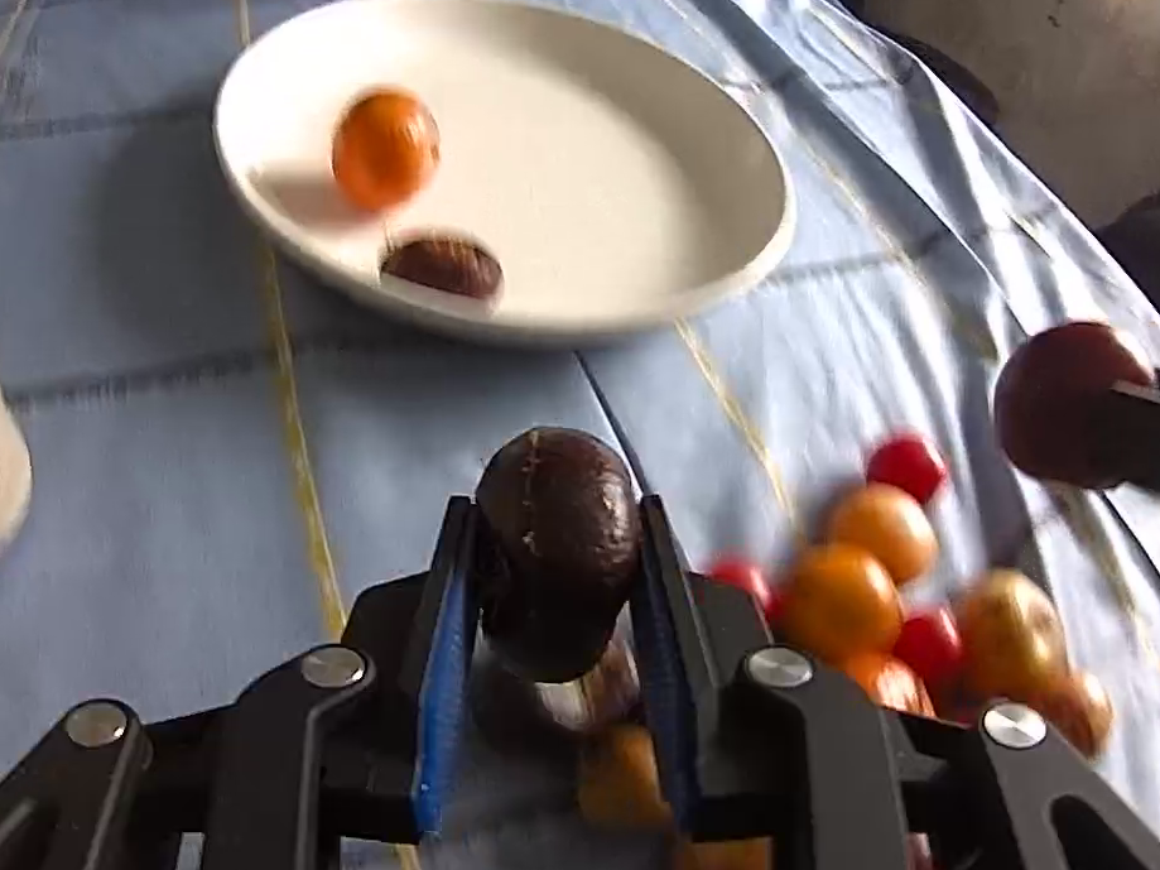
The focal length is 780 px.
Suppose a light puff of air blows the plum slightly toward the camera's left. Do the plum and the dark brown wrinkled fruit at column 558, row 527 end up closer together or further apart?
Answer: closer together
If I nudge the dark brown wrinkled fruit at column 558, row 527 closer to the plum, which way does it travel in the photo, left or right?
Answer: right
